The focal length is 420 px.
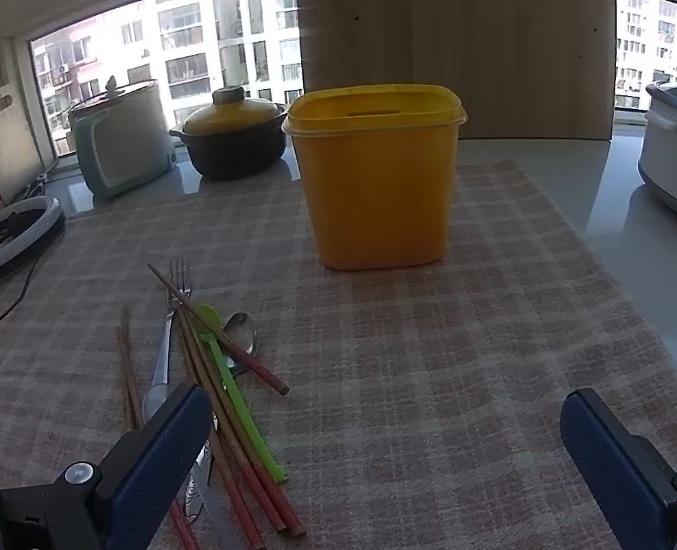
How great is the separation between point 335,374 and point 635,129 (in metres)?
0.836

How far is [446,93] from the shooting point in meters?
0.349

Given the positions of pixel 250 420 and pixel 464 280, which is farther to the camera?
pixel 464 280

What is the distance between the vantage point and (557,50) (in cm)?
56.7

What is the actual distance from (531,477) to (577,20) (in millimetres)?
707

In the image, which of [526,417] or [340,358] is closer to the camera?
[526,417]

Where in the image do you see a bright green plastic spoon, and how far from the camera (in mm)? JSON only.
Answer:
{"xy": [236, 390], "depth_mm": 276}

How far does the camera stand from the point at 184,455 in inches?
3.62

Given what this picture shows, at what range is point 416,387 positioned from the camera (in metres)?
0.272

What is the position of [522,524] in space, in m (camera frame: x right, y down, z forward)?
(0.094, 0.135, 0.181)

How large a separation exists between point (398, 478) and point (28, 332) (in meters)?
0.388

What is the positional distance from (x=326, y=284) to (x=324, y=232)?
0.045 metres

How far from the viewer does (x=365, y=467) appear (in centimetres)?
22.8

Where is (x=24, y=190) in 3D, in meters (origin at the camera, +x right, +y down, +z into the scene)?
(-0.651, -0.163, 0.678)

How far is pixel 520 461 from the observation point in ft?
0.693

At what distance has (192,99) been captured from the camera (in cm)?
74.4

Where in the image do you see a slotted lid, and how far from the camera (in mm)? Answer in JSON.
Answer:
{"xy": [376, 105], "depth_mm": 384}

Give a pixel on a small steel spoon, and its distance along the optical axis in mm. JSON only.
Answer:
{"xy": [243, 332], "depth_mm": 319}

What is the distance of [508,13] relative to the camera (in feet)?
1.784
